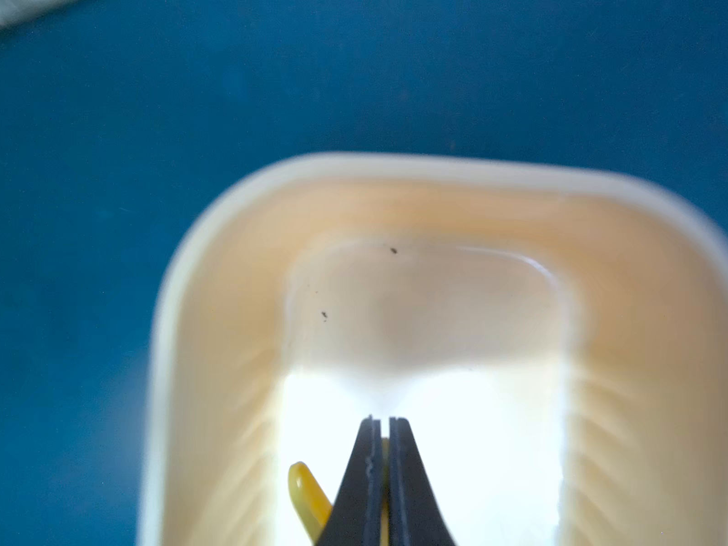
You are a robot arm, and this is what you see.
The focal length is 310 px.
Question: i need the depth for the spot at column 287, row 507
Round it.
Answer: 15 cm.

Question: distance from the spot at column 287, row 507 to the spot at column 325, row 277? Round it.
Answer: 11 cm.

Question: What's the depth of the spot at column 409, row 26 in this frame? Round it.
Answer: 15 cm.

Question: So how far away from us is the spot at column 450, row 325 in this picture? Round it.
Answer: 15 cm.

